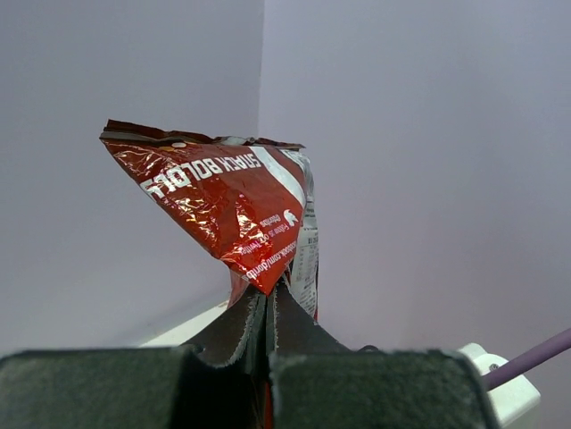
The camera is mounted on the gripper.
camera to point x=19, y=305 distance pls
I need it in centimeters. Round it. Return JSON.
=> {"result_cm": 54}
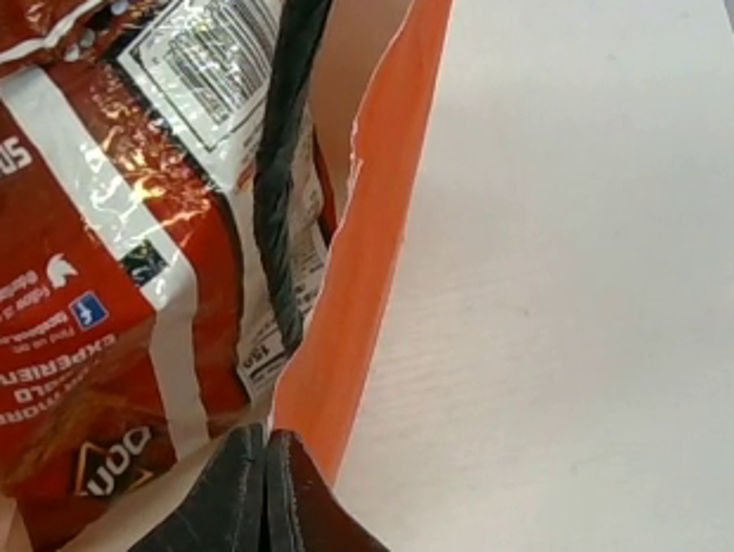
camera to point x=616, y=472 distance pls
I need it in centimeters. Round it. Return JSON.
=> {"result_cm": 42}
